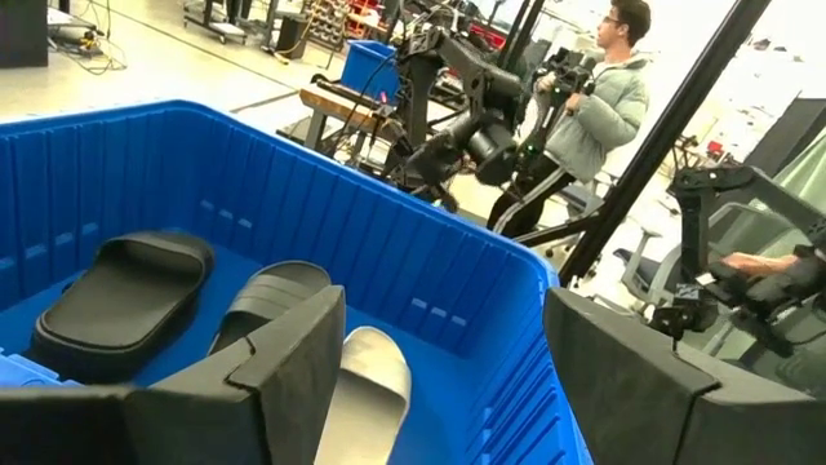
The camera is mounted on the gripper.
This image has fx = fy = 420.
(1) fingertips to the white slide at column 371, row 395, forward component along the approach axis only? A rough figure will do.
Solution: 29 cm in the pointing direction.
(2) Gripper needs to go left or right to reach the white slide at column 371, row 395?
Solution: It's left for the white slide at column 371, row 395.
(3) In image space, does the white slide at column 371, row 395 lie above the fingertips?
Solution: No.
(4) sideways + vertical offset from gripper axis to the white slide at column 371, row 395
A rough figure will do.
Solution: Go 6 cm to the left and 28 cm down.
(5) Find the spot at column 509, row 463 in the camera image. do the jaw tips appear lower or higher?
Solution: In the camera image, the jaw tips appear higher than the spot at column 509, row 463.
